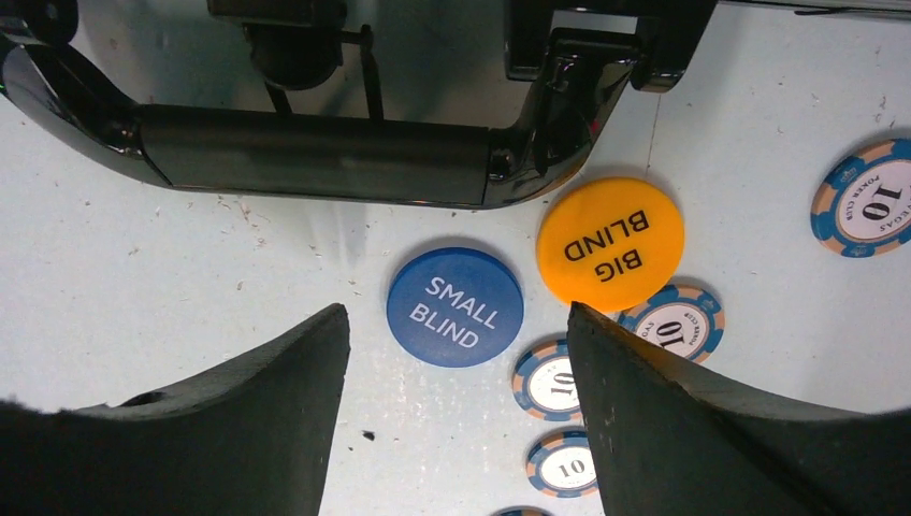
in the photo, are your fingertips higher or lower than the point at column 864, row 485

higher

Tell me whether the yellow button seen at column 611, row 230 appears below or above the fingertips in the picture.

above

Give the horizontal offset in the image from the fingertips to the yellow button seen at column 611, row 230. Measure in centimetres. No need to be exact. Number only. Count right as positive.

5

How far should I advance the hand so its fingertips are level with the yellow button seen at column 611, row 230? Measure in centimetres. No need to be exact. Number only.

2

